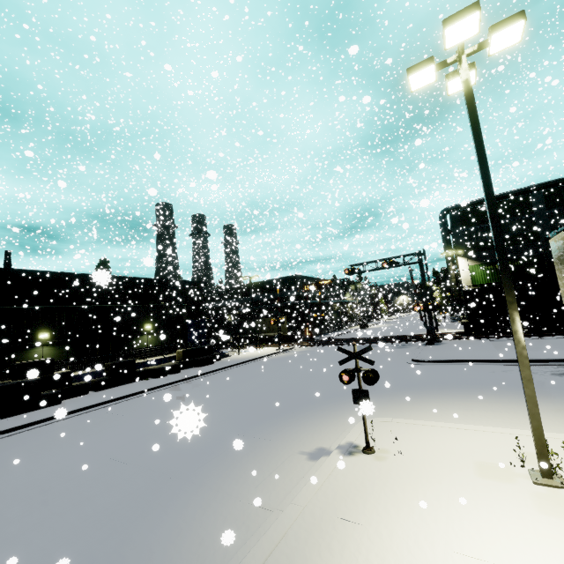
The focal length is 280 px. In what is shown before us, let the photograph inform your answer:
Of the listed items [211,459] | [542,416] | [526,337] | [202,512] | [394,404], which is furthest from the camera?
[526,337]

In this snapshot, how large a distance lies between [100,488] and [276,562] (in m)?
6.04

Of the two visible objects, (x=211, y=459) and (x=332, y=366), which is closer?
(x=211, y=459)

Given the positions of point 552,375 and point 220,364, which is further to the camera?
point 220,364

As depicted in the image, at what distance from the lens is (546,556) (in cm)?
415

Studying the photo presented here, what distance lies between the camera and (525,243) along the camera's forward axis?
3206 centimetres

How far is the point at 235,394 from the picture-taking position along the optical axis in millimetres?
16547

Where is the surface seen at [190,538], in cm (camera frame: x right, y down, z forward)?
(-181, 509, 559)

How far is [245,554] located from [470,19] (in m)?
11.5

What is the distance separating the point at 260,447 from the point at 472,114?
11.2 m

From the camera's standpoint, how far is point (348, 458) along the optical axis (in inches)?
295

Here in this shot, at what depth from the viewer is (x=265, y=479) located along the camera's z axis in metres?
7.39

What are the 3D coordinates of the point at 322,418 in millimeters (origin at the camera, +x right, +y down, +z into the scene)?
(1648, 5477, 11344)

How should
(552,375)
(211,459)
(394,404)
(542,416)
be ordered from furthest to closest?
(552,375) → (394,404) → (542,416) → (211,459)

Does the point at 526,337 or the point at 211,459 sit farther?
the point at 526,337

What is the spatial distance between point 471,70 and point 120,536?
1379cm

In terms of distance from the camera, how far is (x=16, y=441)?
12.4 metres

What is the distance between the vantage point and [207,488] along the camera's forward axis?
7.26m

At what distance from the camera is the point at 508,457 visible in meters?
6.79

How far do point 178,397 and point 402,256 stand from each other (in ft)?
73.9

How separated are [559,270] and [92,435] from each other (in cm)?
1641

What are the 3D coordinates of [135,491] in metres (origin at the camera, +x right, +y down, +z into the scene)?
(-3.89, 5.55, 7.48)

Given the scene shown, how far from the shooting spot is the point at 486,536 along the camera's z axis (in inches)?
182
